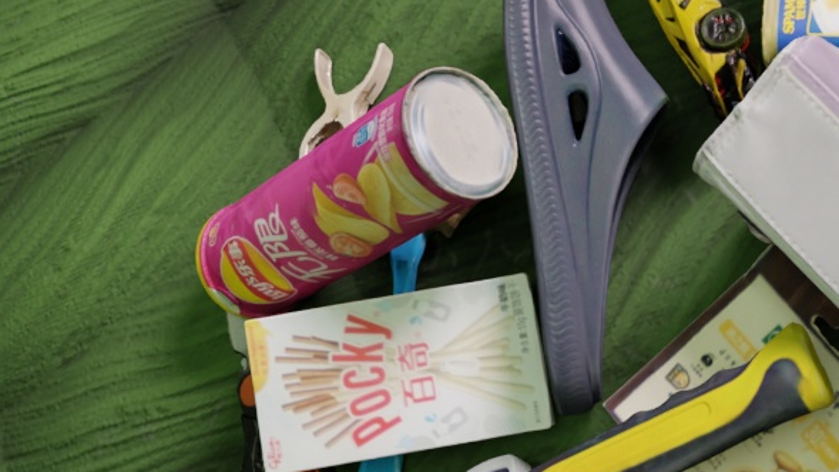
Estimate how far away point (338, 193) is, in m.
0.661
